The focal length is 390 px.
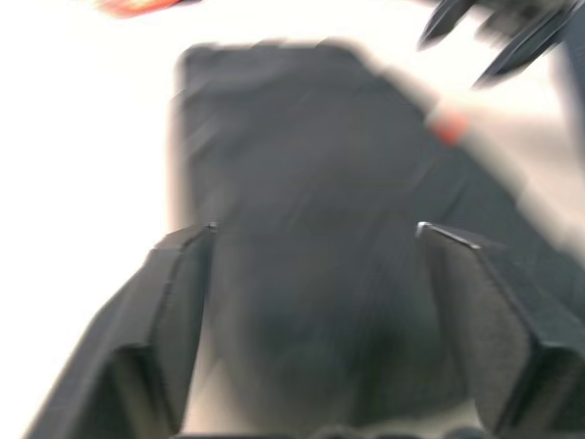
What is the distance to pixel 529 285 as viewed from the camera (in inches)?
2.66

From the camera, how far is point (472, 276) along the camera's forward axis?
0.076 metres

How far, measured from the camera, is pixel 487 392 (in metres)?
0.069

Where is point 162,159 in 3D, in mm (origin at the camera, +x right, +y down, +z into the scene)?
(-82, -38, 243)

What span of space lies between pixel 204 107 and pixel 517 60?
0.192 m

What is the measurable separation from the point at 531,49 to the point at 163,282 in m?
0.250

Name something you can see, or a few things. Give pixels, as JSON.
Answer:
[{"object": "lid", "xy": [316, 176]}]

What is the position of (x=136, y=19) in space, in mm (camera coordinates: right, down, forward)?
(-180, -233, 441)

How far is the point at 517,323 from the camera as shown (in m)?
0.061

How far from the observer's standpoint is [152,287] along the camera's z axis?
0.068 meters

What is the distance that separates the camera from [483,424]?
7.2 cm

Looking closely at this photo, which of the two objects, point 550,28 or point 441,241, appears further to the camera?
point 550,28

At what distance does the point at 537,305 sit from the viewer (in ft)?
0.208

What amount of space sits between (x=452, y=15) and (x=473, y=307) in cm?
24.4

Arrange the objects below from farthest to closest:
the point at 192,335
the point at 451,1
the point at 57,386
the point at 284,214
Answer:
the point at 451,1, the point at 284,214, the point at 192,335, the point at 57,386

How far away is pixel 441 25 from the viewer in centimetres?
25.5

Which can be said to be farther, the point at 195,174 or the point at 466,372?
the point at 195,174
